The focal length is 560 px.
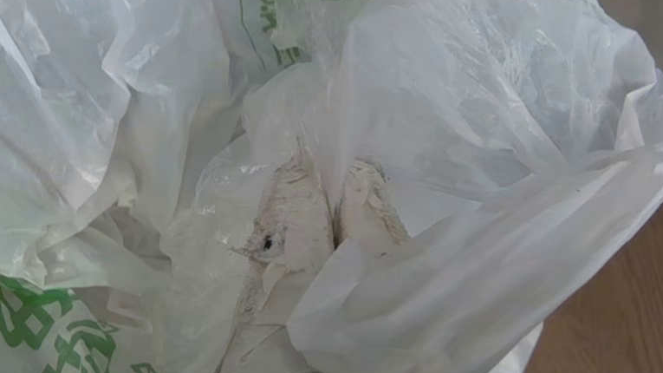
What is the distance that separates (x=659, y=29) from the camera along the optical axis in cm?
105.8

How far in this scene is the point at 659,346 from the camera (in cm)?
76.4

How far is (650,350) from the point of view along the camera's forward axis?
0.761 m

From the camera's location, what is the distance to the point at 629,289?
2.628 ft

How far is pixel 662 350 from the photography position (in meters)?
0.762

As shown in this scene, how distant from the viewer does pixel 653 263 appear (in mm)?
823

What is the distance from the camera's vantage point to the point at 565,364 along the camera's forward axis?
0.744 m

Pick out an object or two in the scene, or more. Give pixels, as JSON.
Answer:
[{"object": "trash bag", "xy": [87, 153]}]
